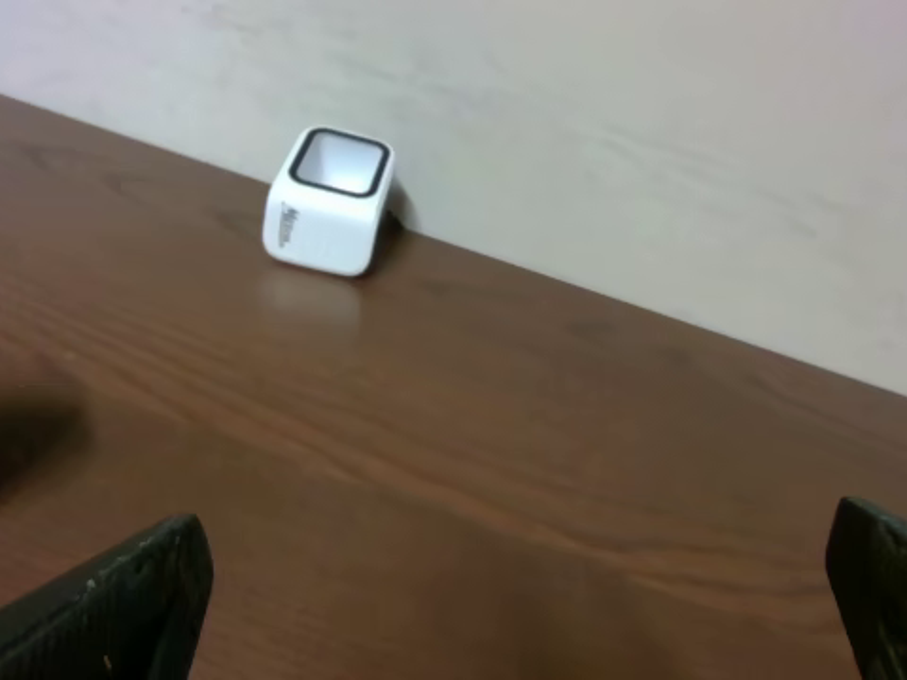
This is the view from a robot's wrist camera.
Query: Check whether the width of the scanner is under 20 centimetres.
(A) Yes
(B) No
Result: A
Query: What is the distance between the camera and the scanner?
(A) 22.9 centimetres
(B) 5.2 centimetres
(C) 10.9 centimetres
(D) 48.0 centimetres
Result: D
